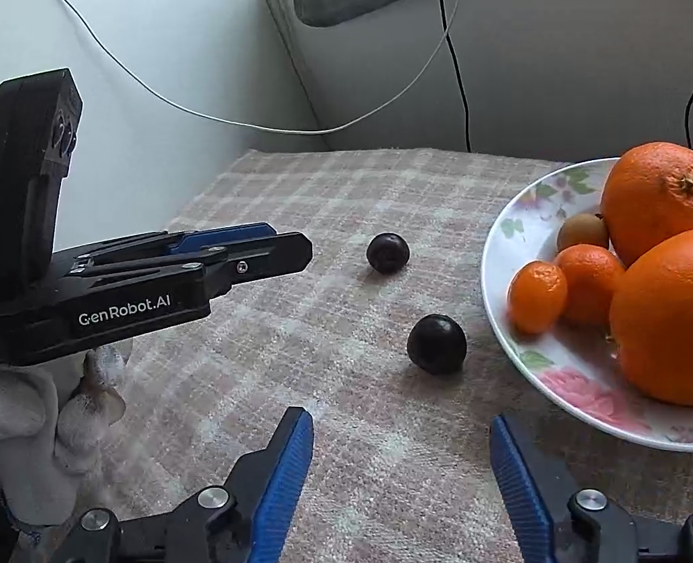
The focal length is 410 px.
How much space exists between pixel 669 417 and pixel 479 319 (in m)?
0.109

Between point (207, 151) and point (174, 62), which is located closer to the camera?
point (174, 62)

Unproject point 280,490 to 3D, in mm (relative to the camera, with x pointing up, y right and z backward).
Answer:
(-47, -16, -84)

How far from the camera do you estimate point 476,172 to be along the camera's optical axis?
0.968ft

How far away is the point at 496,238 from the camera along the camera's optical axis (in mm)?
189

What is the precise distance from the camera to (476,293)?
0.696 ft

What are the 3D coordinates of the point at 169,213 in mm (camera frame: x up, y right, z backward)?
(80, -206, -443)

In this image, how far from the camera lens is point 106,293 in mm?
121

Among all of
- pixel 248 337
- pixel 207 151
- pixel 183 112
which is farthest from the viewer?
pixel 207 151

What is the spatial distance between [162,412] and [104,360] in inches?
3.38

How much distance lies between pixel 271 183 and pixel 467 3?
10.66 inches

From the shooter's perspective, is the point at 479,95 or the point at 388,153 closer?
the point at 388,153

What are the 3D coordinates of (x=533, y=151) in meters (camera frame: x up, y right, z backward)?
(0.146, 0.199, -0.404)

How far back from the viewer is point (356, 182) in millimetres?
340

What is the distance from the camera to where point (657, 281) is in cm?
10.7

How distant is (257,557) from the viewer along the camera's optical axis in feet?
0.208

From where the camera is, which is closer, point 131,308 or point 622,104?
point 131,308

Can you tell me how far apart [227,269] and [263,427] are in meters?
0.083

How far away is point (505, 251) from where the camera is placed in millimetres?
186

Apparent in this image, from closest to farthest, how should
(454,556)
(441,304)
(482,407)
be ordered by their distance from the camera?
1. (454,556)
2. (482,407)
3. (441,304)

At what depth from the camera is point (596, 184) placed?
0.657ft

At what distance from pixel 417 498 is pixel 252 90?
1.676 ft

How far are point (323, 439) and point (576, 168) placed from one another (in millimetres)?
201
